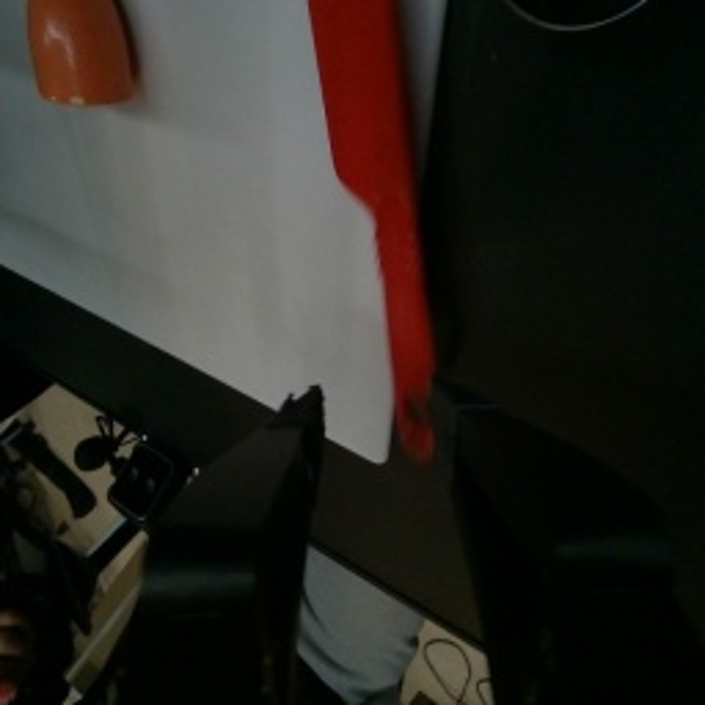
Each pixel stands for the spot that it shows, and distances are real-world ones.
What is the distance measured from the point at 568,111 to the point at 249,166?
0.123 m

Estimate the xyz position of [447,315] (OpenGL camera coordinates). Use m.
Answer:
(0.037, 0.011, -0.175)

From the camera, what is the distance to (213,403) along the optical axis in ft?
0.908

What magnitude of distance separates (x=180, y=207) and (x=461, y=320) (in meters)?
0.143

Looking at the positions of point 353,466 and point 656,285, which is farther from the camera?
point 353,466

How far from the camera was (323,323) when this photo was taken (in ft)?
0.663

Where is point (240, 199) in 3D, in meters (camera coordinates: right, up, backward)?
(-0.051, 0.051, -0.195)

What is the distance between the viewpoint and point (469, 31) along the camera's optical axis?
13.3 cm

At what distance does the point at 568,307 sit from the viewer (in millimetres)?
152

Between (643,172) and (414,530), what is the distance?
0.171 metres

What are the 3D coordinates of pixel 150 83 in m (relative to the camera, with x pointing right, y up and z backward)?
(-0.091, 0.089, -0.191)

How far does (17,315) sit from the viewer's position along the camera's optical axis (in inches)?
14.19

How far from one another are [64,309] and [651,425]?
0.364m

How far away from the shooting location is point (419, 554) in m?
0.248

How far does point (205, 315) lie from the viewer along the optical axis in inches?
9.46

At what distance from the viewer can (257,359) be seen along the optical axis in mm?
235

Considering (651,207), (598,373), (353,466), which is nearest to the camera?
(651,207)

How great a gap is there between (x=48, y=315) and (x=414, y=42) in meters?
0.329

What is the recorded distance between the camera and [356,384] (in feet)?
0.682

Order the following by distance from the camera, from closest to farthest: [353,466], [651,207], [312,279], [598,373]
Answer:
[651,207] → [598,373] → [312,279] → [353,466]

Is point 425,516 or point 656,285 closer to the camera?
point 656,285

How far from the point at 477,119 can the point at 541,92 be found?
0.065ft

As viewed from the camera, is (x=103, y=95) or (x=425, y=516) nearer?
(x=103, y=95)
